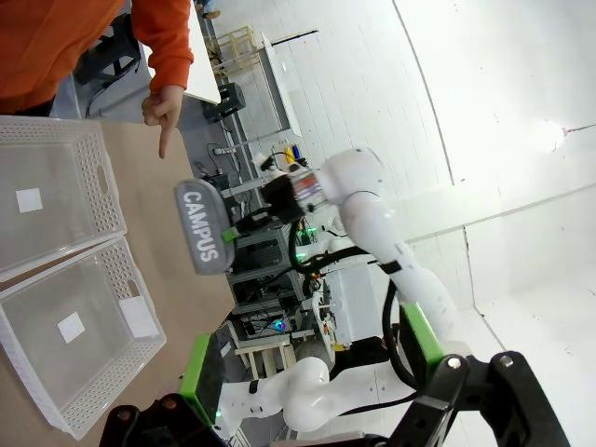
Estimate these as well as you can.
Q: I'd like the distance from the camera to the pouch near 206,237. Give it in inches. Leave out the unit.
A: 27.0
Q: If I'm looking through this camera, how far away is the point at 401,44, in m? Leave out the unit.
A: 3.772
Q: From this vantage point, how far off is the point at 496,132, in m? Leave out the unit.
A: 3.787
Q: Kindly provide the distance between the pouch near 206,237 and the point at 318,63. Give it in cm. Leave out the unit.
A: 402.2
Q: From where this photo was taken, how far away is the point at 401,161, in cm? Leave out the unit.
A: 416.6
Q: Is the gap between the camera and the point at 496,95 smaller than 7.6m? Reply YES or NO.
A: YES
